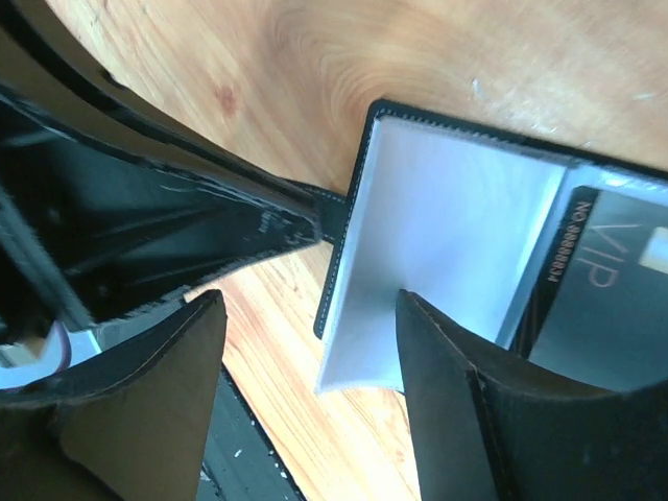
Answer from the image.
Q: Measure the sideways offset of the grey credit card from the jaws. Use centimeters. A rough figure will do.
A: right by 9
